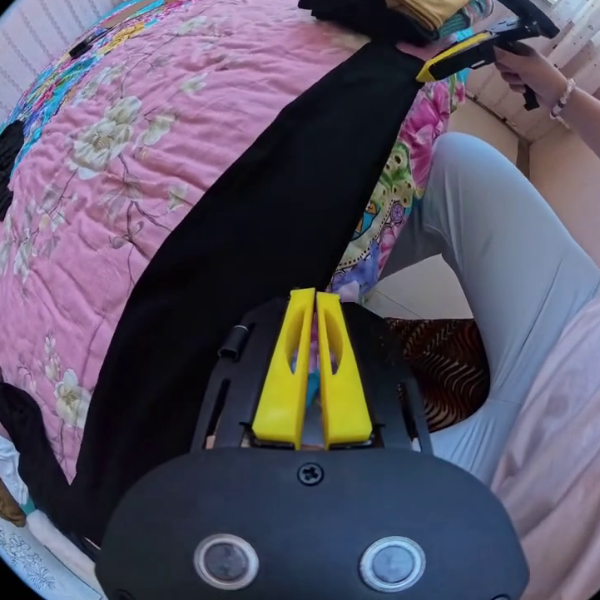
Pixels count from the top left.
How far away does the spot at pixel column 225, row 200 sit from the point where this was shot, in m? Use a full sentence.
The z-distance from the camera to the spot at pixel column 225, row 200 is 0.256 m.
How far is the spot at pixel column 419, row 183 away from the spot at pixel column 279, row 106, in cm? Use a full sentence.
Measured in 3D, the distance from the spot at pixel column 419, row 183 to the spot at pixel column 279, row 106 is 25.6 cm.
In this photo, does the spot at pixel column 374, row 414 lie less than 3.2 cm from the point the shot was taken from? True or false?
false
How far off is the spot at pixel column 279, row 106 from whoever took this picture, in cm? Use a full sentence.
From the viewpoint of this photo, the spot at pixel column 279, row 106 is 26.3 cm away.
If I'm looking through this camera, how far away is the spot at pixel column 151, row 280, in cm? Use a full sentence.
From the viewpoint of this photo, the spot at pixel column 151, row 280 is 25.1 cm away.
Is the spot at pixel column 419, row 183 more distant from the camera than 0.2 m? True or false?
true
